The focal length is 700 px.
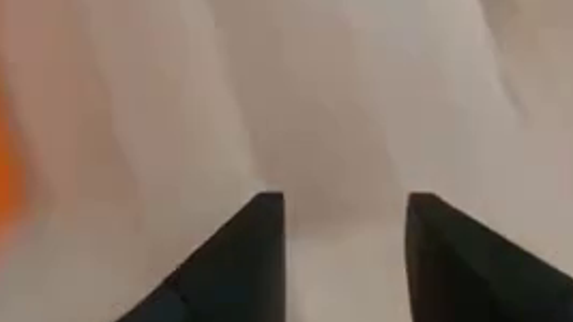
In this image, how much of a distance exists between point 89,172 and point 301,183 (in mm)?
80

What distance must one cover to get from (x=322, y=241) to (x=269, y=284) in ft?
0.590

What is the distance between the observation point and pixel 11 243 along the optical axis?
10.72 inches

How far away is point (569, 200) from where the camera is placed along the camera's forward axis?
0.244 meters

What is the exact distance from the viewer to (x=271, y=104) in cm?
25.1

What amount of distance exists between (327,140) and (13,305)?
13.7cm

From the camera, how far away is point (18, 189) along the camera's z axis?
266mm

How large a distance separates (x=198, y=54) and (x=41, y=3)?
6.3 cm

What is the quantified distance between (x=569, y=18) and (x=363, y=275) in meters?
0.115

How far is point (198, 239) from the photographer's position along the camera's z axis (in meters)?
0.260

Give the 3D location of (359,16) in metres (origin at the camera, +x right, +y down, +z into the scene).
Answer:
(0.026, -0.051, 0.243)

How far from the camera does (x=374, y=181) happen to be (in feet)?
0.819

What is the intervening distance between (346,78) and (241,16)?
0.144ft

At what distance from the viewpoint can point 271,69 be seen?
24.9 centimetres

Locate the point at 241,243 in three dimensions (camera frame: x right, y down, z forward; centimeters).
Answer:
(-0.5, 1.0, 8.2)

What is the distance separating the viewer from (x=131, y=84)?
25.6 cm

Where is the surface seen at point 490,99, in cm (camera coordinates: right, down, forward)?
(7.1, -2.2, 24.2)

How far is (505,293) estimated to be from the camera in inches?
2.83
